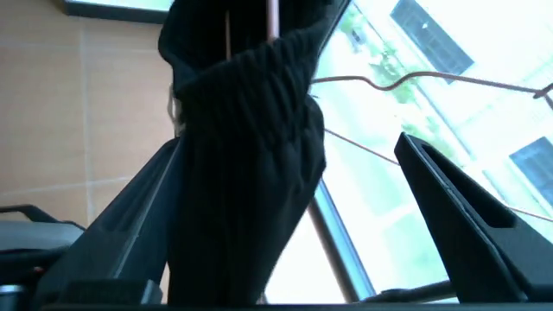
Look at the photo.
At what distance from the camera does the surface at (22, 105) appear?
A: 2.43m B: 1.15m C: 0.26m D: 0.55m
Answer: B
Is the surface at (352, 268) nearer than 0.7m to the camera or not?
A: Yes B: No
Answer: B
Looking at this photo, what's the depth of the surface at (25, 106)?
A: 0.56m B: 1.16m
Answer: B
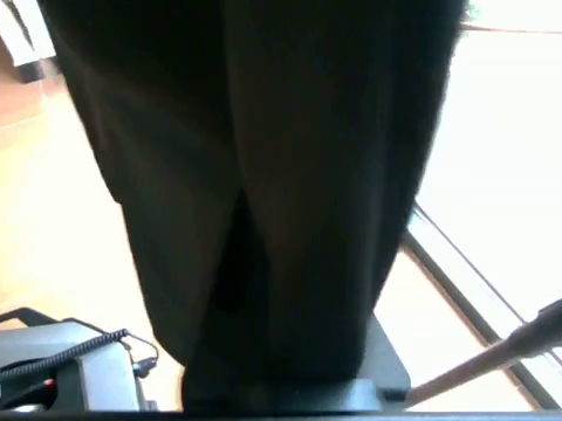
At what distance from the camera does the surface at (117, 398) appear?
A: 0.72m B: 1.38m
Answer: A
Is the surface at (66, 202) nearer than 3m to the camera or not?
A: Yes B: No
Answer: A
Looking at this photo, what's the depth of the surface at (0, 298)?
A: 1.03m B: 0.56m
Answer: A
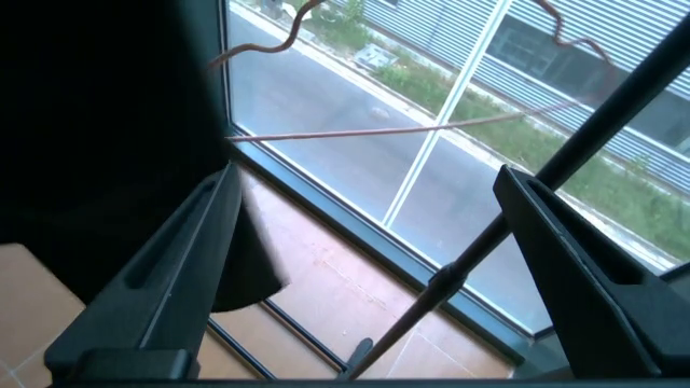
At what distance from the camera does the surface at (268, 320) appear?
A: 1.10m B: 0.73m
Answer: A
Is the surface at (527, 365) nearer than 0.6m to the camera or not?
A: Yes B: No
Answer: B
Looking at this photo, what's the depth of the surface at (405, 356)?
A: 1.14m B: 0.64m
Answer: A
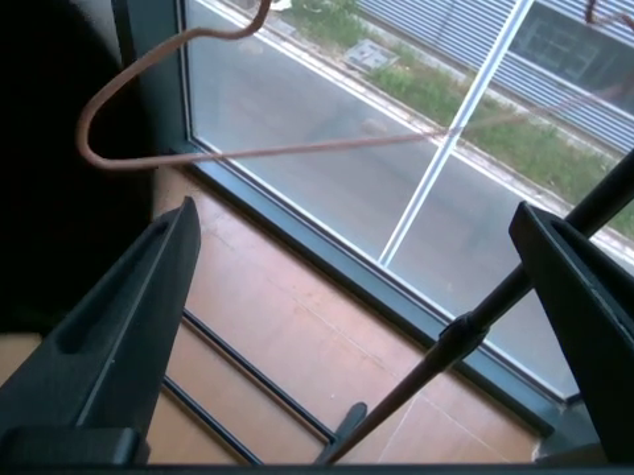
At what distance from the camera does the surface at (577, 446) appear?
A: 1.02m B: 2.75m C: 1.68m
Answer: A
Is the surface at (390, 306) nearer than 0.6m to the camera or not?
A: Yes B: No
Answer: B
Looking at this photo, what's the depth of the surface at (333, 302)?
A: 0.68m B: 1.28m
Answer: B
